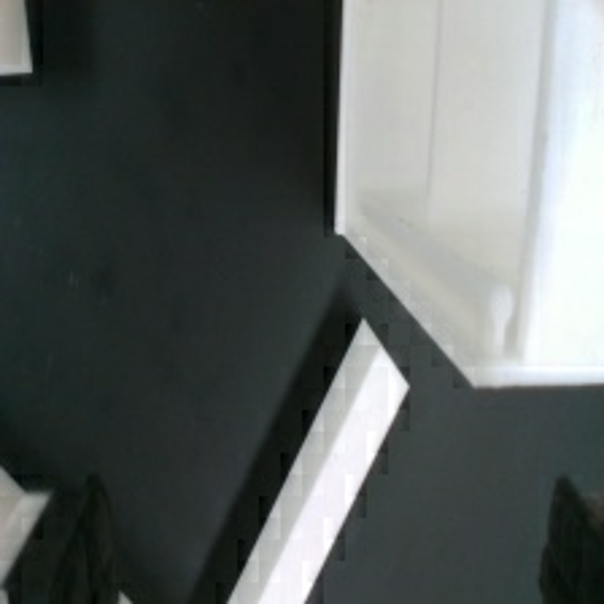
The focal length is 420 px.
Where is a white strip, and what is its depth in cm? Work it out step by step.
Location: (368, 392)
Edge pixels: (295, 461), (356, 490)
Apparent span = sqrt((356 - 295)**2 + (490 - 461)**2) = 68 px
Actual span ~ 3.7 cm
Distance = focal length * actual span / apparent span = 420 * 3.7 / 68 = 22.9 cm
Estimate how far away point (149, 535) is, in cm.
23.4
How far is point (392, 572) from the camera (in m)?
0.263
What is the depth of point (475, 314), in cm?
10.6
